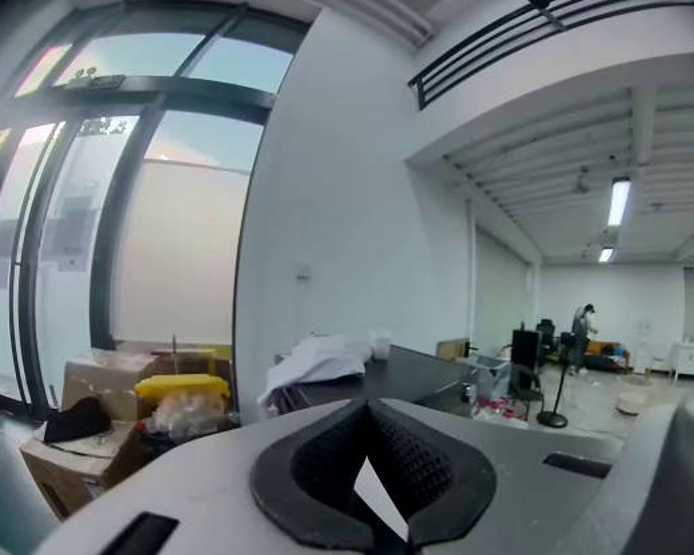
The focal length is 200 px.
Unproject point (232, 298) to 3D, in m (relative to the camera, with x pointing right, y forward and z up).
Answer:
(-0.795, 1.308, -0.134)

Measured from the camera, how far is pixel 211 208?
1.288 m

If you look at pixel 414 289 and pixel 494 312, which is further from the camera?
pixel 494 312

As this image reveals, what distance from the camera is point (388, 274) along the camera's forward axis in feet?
5.145

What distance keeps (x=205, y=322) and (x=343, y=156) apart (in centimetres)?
154.0

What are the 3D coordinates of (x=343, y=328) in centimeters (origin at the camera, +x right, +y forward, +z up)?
(-2.9, 134.5, -34.4)

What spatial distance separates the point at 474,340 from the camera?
255.8 centimetres

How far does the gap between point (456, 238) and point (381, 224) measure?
42.85 inches

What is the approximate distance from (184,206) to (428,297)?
6.866 feet

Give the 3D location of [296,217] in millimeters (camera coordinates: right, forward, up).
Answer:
(-317, 1247, 378)

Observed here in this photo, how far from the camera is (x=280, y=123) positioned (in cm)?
122.0

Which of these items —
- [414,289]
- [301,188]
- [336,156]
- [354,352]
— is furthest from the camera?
[414,289]

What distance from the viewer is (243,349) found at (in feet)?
3.369

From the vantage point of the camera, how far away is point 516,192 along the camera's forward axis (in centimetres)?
216.6

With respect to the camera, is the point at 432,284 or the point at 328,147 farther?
the point at 432,284

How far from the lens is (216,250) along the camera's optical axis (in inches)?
50.79

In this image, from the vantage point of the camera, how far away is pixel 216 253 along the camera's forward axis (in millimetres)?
1290

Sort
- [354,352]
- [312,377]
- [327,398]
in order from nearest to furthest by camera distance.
[327,398]
[312,377]
[354,352]

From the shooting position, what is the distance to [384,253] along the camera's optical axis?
1.560 m

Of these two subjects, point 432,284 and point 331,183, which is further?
point 432,284

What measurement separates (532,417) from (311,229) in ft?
11.468

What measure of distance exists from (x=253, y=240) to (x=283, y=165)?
0.529m

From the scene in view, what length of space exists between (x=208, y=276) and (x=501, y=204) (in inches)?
146.13
